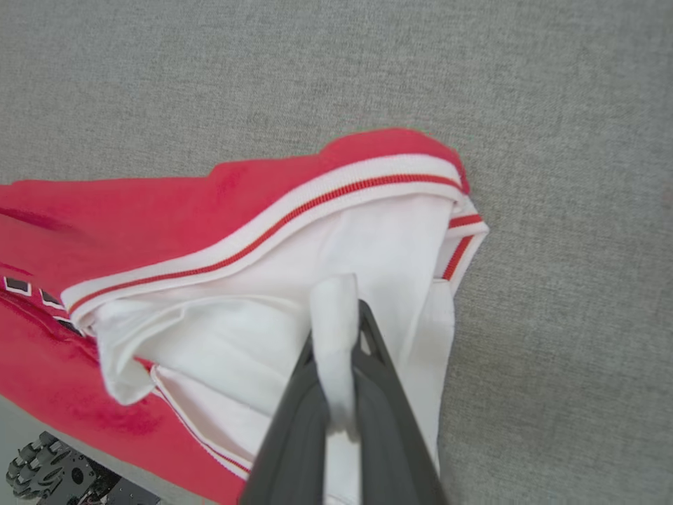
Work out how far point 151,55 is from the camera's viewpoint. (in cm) 19.8 centimetres
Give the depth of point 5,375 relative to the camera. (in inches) 7.8 inches
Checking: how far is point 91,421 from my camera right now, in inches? 6.9 inches
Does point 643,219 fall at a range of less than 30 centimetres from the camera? Yes
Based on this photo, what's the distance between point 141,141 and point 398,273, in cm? 16.1 centimetres
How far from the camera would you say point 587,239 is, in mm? 129 millimetres
